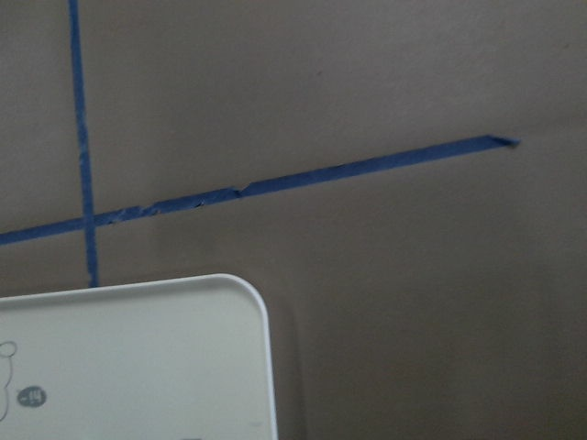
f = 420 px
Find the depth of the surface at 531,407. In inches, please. 10.2 in
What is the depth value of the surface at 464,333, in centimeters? 27.2 cm
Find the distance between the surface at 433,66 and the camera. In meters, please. 0.294 m
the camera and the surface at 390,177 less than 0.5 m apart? Yes
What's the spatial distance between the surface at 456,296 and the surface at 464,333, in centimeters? 2.4 cm
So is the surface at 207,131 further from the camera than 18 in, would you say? No
